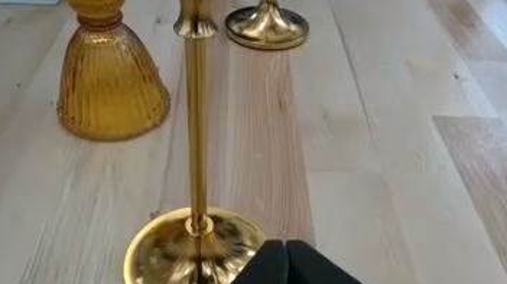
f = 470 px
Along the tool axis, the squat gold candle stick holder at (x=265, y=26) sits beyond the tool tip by 31.1 cm.
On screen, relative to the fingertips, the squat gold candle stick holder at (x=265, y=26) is higher.
